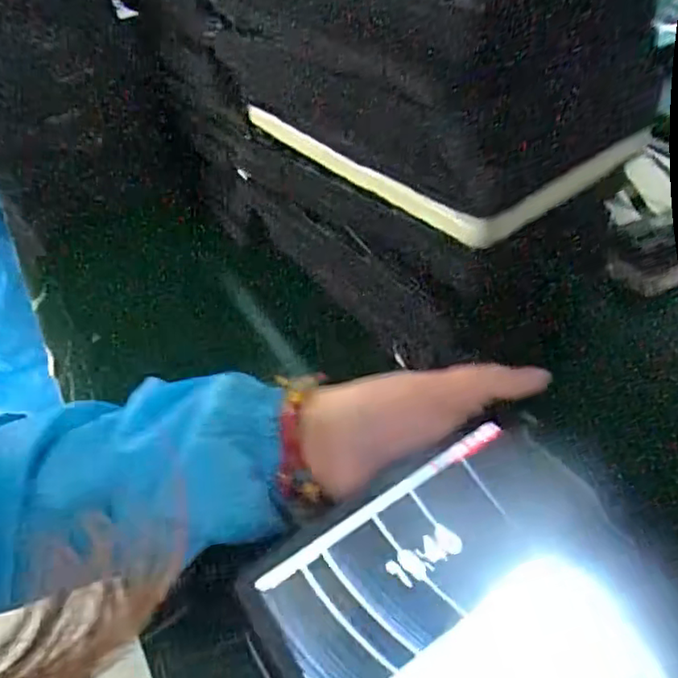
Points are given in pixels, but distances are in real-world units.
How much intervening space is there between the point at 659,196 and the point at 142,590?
1.961 feet

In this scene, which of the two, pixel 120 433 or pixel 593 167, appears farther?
pixel 593 167

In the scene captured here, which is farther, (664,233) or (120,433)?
(664,233)

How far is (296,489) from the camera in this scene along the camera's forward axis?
29.3cm

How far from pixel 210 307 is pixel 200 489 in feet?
0.88

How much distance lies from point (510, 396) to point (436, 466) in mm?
48

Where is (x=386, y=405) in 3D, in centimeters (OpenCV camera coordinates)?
(2.3, 3.2, 29.8)

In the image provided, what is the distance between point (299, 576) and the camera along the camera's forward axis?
0.27 meters

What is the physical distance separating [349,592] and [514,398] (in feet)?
0.38

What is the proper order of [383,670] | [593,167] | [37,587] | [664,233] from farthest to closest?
[664,233]
[593,167]
[37,587]
[383,670]

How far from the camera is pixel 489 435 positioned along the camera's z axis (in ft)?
0.97

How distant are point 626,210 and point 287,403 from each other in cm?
38.8

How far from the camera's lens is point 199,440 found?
0.934 ft

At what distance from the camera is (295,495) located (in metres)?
0.29

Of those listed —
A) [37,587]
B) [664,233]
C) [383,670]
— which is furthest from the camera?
[664,233]

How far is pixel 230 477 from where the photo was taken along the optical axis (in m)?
0.28

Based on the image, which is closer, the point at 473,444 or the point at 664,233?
the point at 473,444

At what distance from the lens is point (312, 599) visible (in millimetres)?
261

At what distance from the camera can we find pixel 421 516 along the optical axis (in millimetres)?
278

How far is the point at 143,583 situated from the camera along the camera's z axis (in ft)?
0.95

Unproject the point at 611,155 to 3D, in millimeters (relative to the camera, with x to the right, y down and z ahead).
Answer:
(159, -108, 357)

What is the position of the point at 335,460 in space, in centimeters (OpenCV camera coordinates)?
(-0.2, 6.1, 30.6)

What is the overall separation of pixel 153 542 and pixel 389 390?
0.13 m
